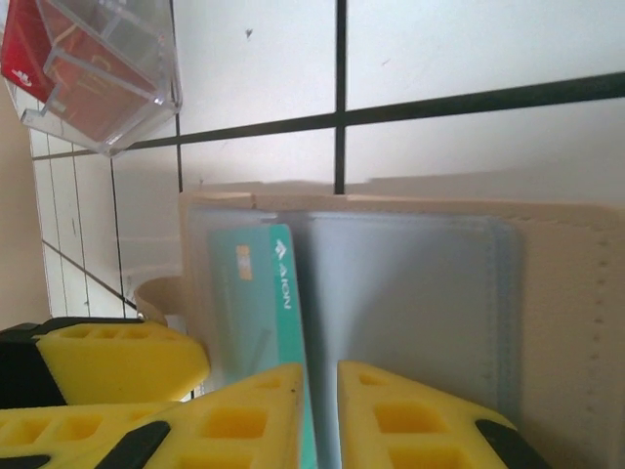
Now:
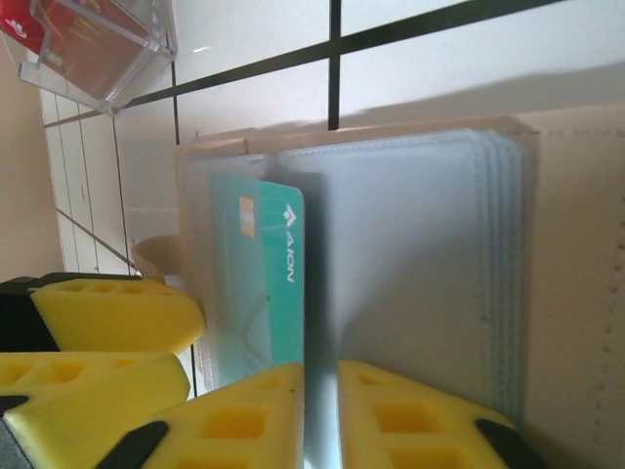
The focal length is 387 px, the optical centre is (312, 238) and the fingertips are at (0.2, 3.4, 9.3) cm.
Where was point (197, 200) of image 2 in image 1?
[203, 247]
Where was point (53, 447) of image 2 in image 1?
out of view
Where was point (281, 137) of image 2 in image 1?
[289, 195]
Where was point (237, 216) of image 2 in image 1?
[244, 264]
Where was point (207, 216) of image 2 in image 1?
[213, 262]
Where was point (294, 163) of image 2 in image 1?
[304, 224]
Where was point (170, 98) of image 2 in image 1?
[173, 146]
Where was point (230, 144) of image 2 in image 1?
[238, 197]
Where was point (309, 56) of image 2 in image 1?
[315, 123]
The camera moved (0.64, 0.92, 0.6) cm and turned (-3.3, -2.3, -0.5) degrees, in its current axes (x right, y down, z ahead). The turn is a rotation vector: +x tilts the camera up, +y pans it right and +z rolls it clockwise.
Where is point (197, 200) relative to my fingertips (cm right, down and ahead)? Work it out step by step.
Same point in image 1: (203, 247)
Lens distortion: small
Corrected for the turn = (203, 247) rotated by (3.3, 2.3, 0.5) degrees = (220, 224)
Shift in y = 224 - 200 = 24 px
Pixels from centre = 224 - 238 = -14 px
Depth = (focal length × move down - pixels from centre × move ahead) / shift = (387 × 0.92 - (-14) × 0.6) / 24 = (356.04 - (-8.4)) / 24 = 364.44 / 24 = 15.2 cm
Right of the camera = (x - centre x) × depth / focal length = (197 - 312) × 15.2 / 387 = -4.5 cm
Down from the camera = (y - centre y) × depth / focal length = (200 - 238) × 15.2 / 387 = -1.5 cm
From the fingertips = (right, down, depth) - fingertips = (-4.5, -1.5, 15.2) - (0.2, 3.4, 9.3) = (-4.7, -4.9, 5.9) cm
Between the fingers? no
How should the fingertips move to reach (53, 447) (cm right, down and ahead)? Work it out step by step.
Same point in image 1: out of view, so can't triangulate
Depth ≈ 8.5 cm
Right of the camera = (x - centre x) × depth / focal length = (53 - 312) × 8.5 / 387 = -5.7 cm
Down from the camera = (y - centre y) × depth / focal length = (447 - 238) × 8.5 / 387 = 4.6 cm
From the fingertips = (right, down, depth) - fingertips = (-5.7, 4.6, 8.5) - (0.2, 3.4, 9.3) = (-5.9, 1.2, -0.8) cm
Between the fingers? no
